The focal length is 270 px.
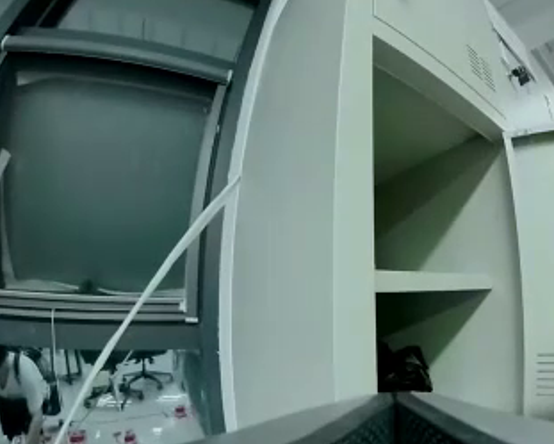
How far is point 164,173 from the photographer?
0.885 metres

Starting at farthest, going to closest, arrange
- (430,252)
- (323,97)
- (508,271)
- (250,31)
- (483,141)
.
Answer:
(250,31)
(430,252)
(483,141)
(508,271)
(323,97)

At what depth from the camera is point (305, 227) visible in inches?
7.55

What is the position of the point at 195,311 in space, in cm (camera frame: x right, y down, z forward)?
(-23.8, 24.1, 76.6)

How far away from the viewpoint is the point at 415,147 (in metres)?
0.403

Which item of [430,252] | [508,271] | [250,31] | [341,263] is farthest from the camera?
[250,31]

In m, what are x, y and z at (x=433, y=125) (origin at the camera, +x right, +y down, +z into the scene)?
(0.211, -0.146, 0.330)

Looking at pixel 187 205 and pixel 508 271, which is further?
pixel 187 205

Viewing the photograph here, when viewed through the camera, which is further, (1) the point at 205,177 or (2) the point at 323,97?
(1) the point at 205,177

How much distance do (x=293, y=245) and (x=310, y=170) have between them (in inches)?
2.25

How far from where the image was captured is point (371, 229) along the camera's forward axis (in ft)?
0.533

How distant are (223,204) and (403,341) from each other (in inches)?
17.04

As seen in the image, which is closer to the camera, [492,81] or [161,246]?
[492,81]

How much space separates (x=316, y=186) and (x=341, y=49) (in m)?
0.115

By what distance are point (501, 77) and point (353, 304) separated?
18.56 inches

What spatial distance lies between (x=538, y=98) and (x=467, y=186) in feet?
1.248

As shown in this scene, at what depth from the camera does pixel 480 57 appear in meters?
0.302

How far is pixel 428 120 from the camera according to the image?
1.052ft

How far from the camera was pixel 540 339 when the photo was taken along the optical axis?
199 mm

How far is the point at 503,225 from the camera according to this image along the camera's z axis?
28.0cm

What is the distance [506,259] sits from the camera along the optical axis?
0.267m

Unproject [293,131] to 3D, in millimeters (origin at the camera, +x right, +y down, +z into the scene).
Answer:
(12, -86, 258)

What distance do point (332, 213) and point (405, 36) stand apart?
0.224 metres
